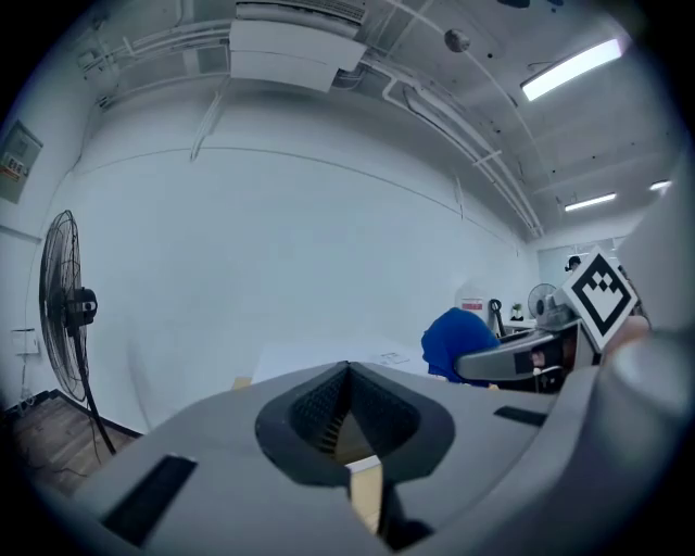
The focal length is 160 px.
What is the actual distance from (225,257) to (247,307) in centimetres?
32.0

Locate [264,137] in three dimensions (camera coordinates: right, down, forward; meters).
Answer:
(-0.656, -1.133, 0.962)

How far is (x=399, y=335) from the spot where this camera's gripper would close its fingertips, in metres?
1.222

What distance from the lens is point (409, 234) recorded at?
1.355 metres

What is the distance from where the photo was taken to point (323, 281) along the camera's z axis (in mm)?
1029

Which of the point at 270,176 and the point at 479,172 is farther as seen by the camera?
the point at 479,172

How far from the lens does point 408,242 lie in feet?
4.381

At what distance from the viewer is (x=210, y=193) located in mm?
802

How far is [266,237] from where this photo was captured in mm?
925

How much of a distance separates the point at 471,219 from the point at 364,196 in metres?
1.665

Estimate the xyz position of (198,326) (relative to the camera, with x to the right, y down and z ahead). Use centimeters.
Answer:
(-84.4, 25.6, 71.9)

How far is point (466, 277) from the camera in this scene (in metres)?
1.618

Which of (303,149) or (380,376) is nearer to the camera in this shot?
(380,376)

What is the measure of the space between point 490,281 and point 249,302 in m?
2.746

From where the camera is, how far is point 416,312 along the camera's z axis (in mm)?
1290

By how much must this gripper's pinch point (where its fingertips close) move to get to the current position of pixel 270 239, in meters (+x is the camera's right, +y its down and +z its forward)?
(-0.478, -0.308, 0.823)

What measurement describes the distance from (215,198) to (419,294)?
1.670m

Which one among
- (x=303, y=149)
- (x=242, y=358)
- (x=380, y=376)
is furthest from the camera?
(x=303, y=149)

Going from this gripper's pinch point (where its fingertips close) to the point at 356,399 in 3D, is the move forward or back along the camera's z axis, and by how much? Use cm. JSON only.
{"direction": "back", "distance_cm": 2.0}

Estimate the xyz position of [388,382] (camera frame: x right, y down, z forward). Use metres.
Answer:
(0.021, 0.053, 0.076)

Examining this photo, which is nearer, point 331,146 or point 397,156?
point 331,146

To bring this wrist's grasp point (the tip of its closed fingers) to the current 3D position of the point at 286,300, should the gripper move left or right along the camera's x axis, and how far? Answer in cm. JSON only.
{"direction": "left", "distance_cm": 37.3}

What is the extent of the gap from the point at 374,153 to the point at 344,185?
576 millimetres

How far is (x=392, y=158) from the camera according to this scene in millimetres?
1420

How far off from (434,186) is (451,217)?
41.1 centimetres

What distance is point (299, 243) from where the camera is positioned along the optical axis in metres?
0.996

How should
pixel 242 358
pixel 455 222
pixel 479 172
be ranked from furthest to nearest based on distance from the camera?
pixel 479 172, pixel 455 222, pixel 242 358
